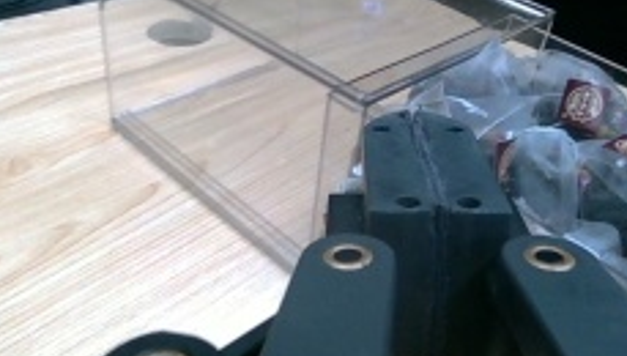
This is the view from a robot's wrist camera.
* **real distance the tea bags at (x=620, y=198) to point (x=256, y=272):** 16.3cm
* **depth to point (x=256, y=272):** 28.8cm
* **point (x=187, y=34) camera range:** 27.0cm
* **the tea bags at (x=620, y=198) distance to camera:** 21.4cm
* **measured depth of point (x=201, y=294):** 27.4cm
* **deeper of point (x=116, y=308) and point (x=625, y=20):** Point (x=625, y=20)
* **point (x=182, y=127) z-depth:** 30.7cm
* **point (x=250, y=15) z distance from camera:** 39.3cm
